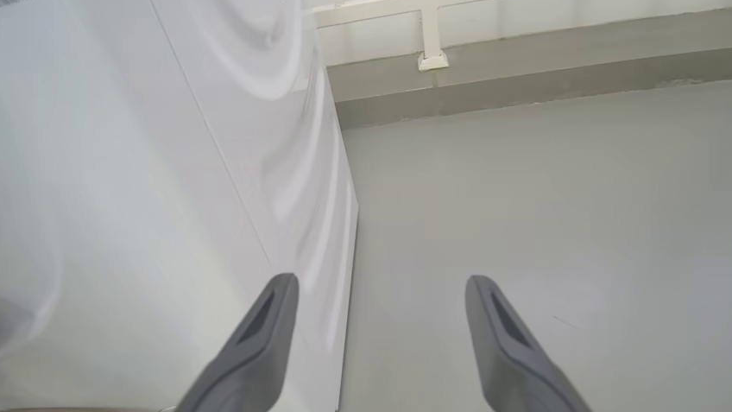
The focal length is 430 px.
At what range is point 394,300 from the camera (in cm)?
57.5

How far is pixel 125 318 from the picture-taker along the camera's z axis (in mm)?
285

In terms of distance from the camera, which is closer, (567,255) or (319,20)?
(567,255)

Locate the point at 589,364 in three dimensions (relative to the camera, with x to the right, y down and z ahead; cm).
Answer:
(24.6, 17.5, 45.6)

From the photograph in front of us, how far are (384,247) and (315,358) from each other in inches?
11.38

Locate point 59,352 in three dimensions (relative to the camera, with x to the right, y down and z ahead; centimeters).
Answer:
(-23.8, 11.4, 31.7)

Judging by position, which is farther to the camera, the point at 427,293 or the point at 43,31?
the point at 427,293

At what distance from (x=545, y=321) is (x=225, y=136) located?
0.437 meters

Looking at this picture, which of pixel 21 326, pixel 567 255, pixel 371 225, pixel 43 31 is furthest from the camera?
pixel 371 225

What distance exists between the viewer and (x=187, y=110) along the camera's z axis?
0.220m

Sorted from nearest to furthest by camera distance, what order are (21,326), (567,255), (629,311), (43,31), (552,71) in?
(43,31), (21,326), (629,311), (567,255), (552,71)

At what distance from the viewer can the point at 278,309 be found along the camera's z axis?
87mm

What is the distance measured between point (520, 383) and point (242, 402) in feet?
0.152

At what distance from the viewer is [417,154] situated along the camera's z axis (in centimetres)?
84.5

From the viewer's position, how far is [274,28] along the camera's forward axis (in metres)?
0.374

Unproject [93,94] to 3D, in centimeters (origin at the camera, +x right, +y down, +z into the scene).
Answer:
(-11.8, -4.8, 18.2)

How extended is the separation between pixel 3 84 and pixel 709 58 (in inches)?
43.18

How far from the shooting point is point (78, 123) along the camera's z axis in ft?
0.629

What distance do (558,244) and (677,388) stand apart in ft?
0.764

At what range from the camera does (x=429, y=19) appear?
0.897 meters

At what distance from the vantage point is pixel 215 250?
0.792ft

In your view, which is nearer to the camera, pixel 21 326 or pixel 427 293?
pixel 21 326

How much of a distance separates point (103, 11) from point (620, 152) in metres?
0.799
